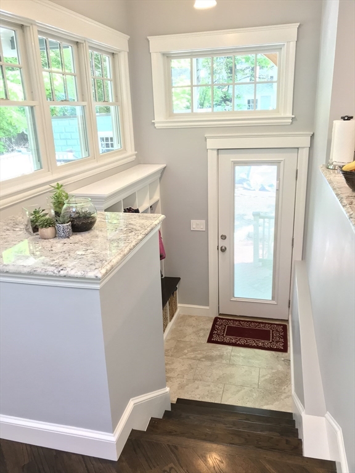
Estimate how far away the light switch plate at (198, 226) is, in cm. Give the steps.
Edge pixels: (190, 225), (205, 225)
Real size ≈ 17.7 cm
Apparent size = 205 − 190 = 15 px
Focal length ≈ 380 px
Distance = focal length × real size ÷ apparent size = 380 × 17.7 ÷ 15 = 448.4 cm
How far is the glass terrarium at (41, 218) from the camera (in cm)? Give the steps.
Edge pixels: (23, 219), (55, 219)
Real size ≈ 16.0 cm
Apparent size = 55 − 23 = 32 px
Distance = focal length × real size ÷ apparent size = 380 × 16.0 ÷ 32 = 190.0 cm
